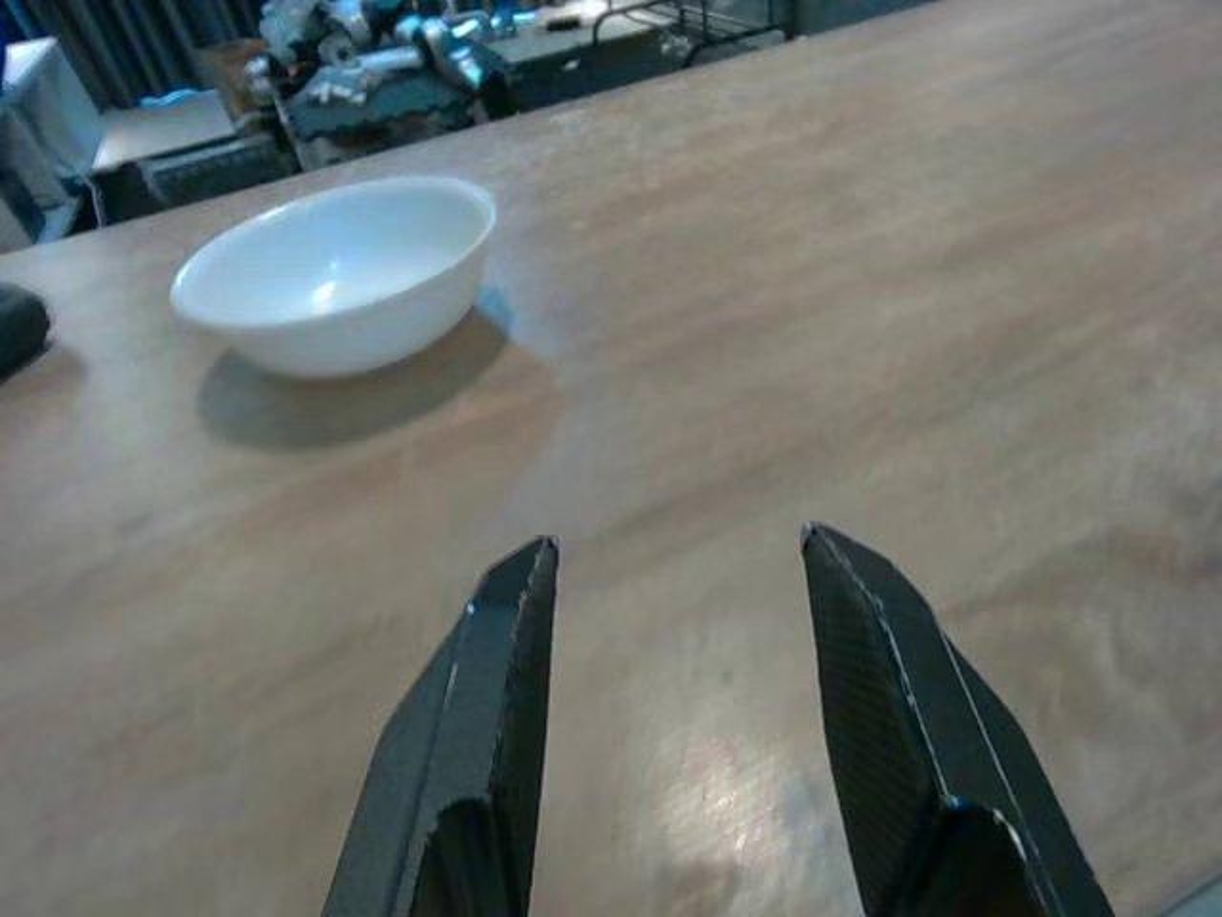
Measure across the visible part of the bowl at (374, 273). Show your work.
Actual size ≈ 13.3 cm
Opposite edges: (184, 321), (488, 245)
Size in pixels = sqrt((488 - 184)^2 + (321 - 245)^2) = 313 px
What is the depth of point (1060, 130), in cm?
46.7
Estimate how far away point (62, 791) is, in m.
0.215
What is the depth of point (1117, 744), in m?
0.181
